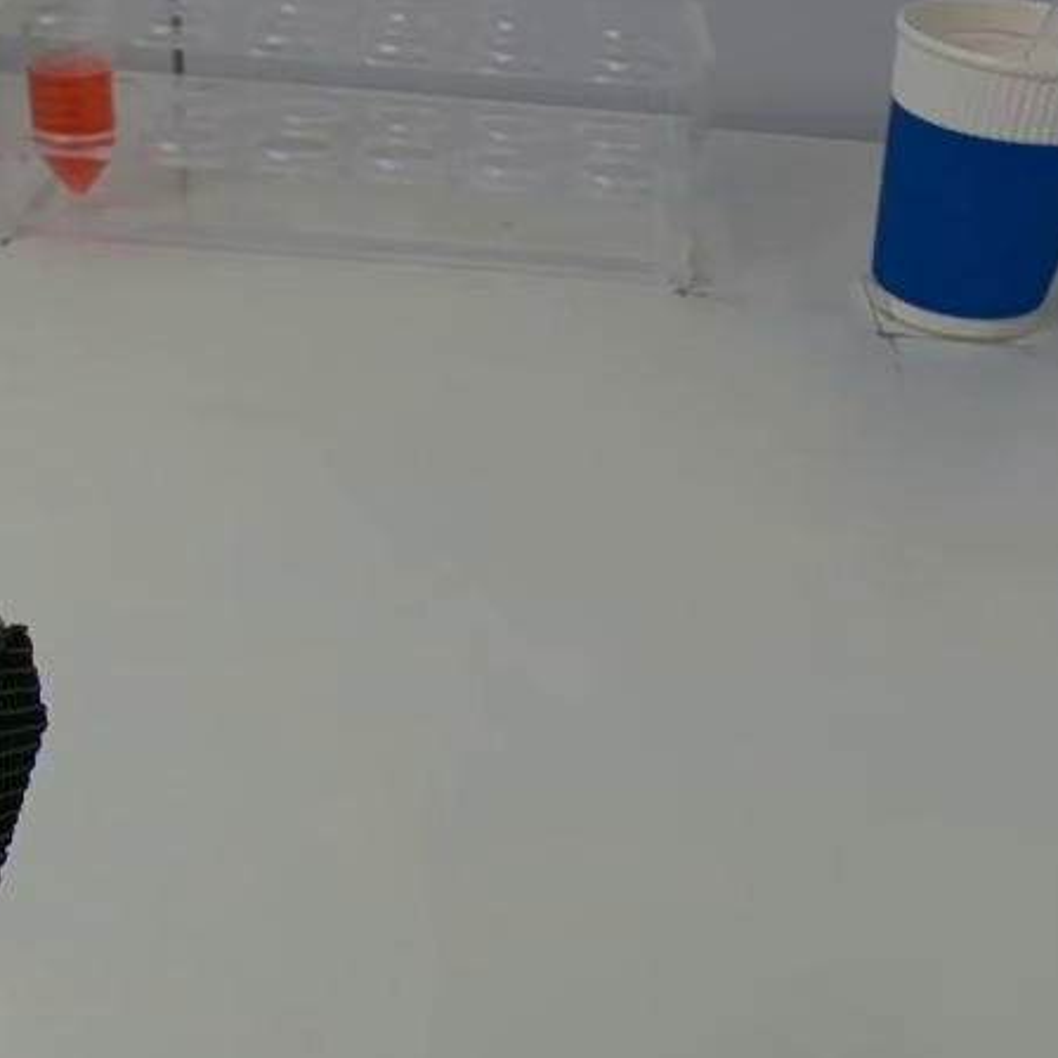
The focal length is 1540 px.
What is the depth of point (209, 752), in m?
0.323
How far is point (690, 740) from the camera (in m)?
0.337
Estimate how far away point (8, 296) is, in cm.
48.3
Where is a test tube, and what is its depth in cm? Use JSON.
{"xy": [74, 100], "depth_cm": 50.1}
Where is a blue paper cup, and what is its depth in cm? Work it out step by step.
Position in the image: (997, 119)
Edge pixels: (991, 339), (1027, 1)
Size in pixels = sqrt((1027 - 991)^2 + (339 - 1)^2) = 340 px
True size ≈ 11.0 cm
Distance = focal length * true size / size in pixels = 1540 * 11.0 / 340 = 49.8 cm
